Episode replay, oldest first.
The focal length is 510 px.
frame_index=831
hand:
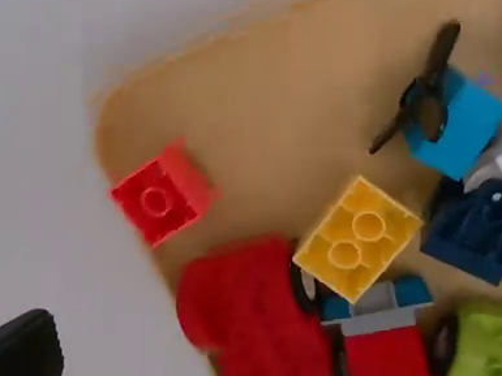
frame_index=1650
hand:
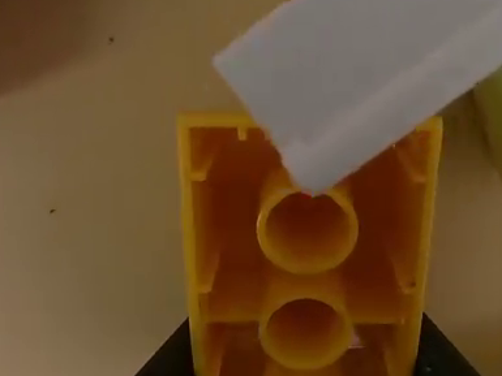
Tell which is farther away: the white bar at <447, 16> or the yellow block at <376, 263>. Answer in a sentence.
It would be the yellow block.
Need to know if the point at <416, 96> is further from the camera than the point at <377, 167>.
no
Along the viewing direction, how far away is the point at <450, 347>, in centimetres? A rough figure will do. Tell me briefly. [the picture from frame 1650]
Roughly 7 cm.
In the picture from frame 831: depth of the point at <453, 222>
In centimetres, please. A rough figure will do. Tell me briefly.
19 cm, roughly.
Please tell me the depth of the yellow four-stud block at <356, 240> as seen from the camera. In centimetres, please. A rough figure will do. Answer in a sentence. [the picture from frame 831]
I'd say 21 cm.
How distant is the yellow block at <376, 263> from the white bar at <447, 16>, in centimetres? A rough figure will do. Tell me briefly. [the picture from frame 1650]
Close to 4 cm.
